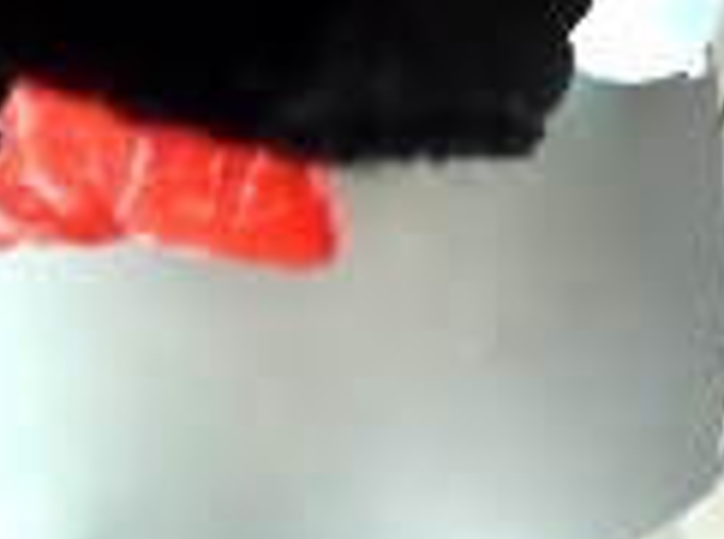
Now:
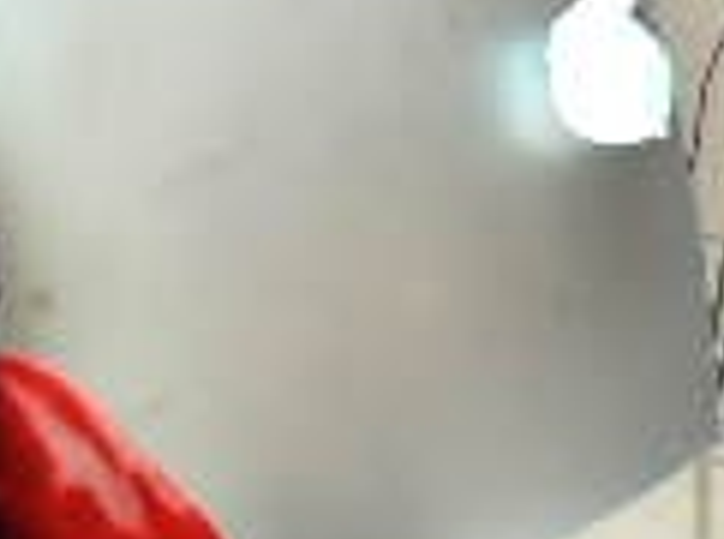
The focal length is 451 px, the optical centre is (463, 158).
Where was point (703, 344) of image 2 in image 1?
[715, 368]
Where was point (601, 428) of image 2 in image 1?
[562, 495]
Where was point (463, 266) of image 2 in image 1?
[325, 268]
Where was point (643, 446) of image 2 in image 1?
[619, 506]
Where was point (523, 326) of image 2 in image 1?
[441, 368]
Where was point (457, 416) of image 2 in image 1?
[323, 502]
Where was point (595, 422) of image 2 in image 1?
[553, 489]
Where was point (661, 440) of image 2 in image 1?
[643, 495]
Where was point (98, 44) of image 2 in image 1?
out of view
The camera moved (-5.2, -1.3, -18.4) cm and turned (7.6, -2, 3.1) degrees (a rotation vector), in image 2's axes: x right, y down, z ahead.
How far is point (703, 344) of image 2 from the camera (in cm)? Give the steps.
In image 1: (715, 368)
Lens distortion: too large to triangulate
Depth: about 49.4 cm
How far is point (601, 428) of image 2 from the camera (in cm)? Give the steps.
In image 1: (562, 495)
Lens distortion: too large to triangulate
Depth: about 41.9 cm
